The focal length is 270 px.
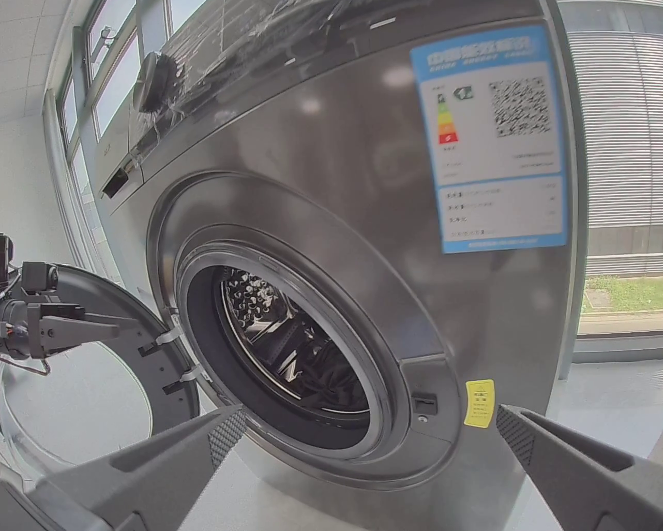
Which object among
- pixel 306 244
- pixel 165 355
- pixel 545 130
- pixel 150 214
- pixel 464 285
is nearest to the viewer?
pixel 545 130

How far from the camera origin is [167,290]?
0.362 m

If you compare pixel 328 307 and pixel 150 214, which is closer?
pixel 328 307

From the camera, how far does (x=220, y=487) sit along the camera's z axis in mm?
591

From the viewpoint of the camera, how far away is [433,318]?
16.1cm

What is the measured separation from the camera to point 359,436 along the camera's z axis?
0.316 m

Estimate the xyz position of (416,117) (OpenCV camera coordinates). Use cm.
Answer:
(4.1, -7.5, 12.0)

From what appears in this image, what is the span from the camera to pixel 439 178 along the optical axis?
0.416 ft

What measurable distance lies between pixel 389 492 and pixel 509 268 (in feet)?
1.164

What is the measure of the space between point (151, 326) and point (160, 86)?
0.328 m

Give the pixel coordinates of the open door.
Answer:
[105,363]

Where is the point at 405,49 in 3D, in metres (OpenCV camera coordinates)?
(0.034, -0.107, 0.108)

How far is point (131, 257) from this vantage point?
393mm

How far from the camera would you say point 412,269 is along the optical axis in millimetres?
156

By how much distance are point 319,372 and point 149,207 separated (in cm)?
34.5

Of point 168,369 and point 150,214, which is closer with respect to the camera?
point 150,214

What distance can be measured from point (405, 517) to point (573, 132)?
511mm

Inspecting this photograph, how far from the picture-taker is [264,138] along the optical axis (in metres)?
0.171
